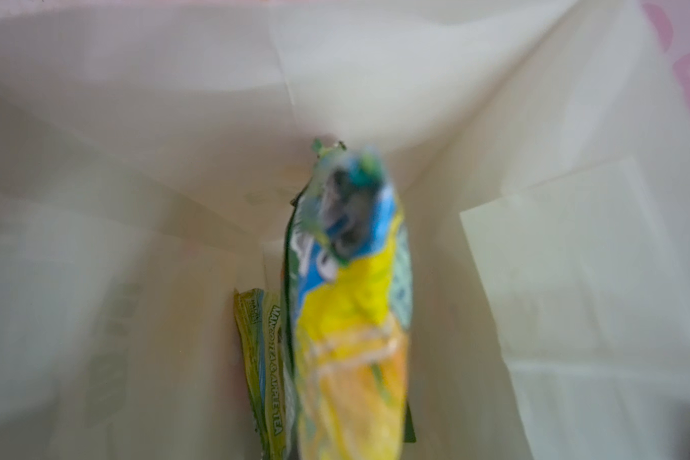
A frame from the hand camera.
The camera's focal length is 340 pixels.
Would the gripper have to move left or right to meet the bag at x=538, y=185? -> right
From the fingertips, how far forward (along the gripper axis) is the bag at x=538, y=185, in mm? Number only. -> 12
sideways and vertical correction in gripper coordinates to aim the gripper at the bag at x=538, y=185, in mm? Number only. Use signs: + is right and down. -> [48, -61]
